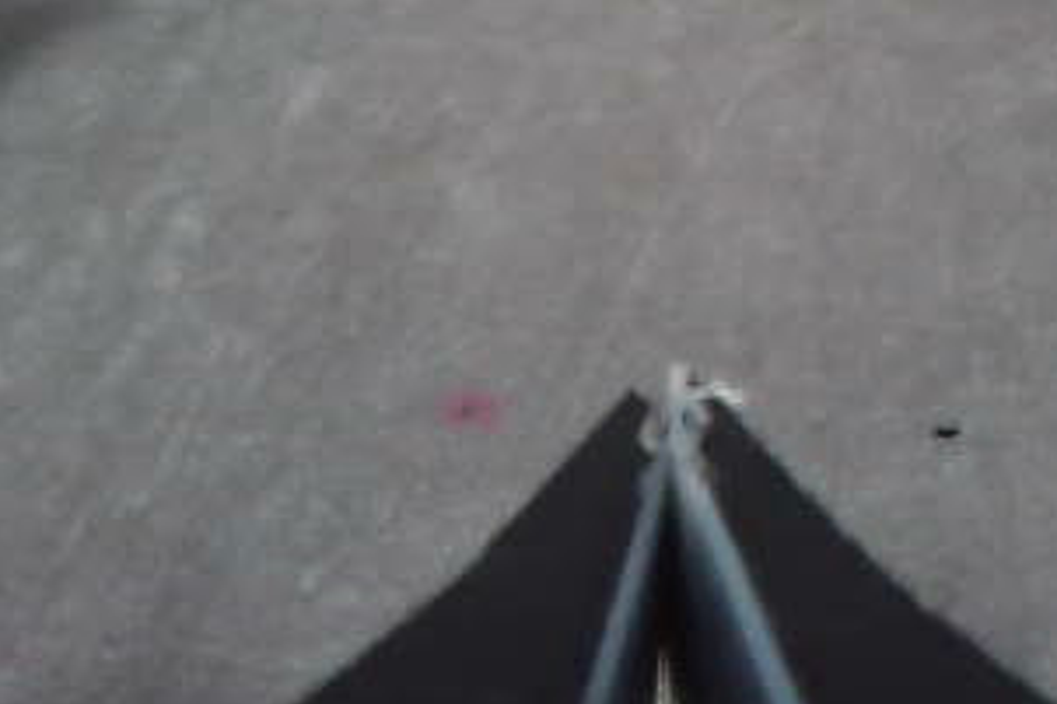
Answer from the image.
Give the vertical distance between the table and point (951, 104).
Measured up from the table, point (951, 104) is at 0.0 in.
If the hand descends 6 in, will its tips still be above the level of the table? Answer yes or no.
No.
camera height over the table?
The lens's height over the table is 8.5 in.
